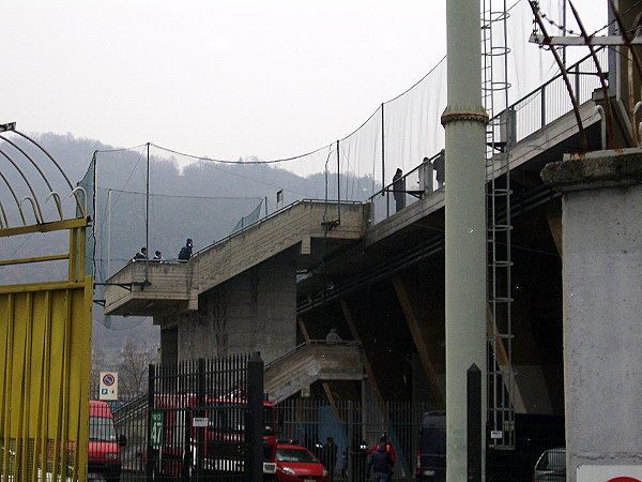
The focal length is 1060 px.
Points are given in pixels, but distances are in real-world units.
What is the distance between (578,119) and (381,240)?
33.0 meters

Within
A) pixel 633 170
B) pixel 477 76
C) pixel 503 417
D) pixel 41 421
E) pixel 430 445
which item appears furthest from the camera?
pixel 430 445

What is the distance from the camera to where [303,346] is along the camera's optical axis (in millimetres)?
42125

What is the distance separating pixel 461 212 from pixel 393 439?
2766 centimetres

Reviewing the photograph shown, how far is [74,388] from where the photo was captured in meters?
9.88

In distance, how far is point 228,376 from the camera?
14.5 m

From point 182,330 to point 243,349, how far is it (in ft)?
9.88

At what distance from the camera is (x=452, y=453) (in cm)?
1579

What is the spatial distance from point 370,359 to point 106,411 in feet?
79.8

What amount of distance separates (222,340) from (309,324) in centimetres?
2405

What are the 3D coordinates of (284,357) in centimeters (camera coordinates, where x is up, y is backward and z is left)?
(-457, -4184, 145)

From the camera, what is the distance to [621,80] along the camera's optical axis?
20.8 m

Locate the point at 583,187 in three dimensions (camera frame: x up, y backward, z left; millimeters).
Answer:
(329, -6609, -1634)

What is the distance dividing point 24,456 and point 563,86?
19.7m

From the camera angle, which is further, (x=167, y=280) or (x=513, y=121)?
(x=167, y=280)

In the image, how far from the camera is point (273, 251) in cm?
4144

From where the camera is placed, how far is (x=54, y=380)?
10094 millimetres

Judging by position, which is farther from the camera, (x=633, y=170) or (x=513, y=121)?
(x=513, y=121)

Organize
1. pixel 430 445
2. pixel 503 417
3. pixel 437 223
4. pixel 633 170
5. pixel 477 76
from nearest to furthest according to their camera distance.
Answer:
pixel 633 170 < pixel 477 76 < pixel 503 417 < pixel 430 445 < pixel 437 223

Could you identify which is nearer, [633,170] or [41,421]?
[633,170]

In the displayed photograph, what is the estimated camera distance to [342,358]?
43.0 m

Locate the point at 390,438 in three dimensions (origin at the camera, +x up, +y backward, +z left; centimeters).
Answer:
(-774, -4169, -271)

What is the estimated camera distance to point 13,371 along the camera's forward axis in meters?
10.6
